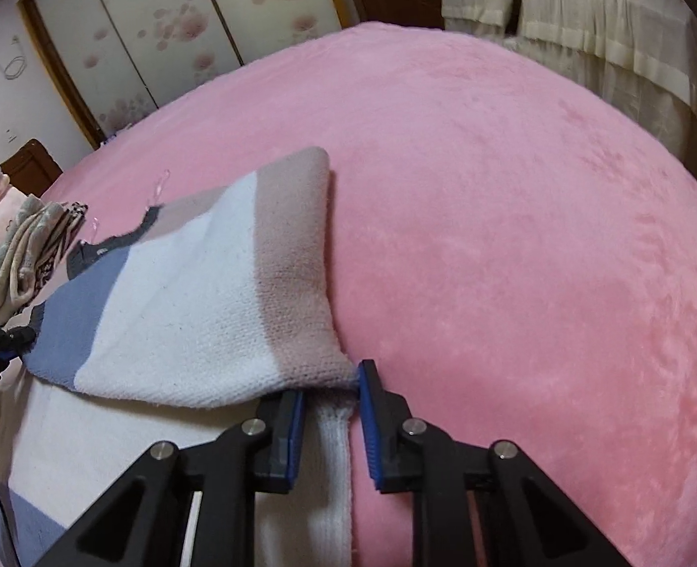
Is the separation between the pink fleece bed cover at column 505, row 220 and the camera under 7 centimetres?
nope
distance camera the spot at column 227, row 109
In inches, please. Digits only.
18.5
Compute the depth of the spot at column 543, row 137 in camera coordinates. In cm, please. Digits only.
18.2
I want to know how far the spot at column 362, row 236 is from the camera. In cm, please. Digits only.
16.2
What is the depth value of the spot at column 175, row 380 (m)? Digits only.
0.109
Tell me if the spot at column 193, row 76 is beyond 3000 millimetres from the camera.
nope
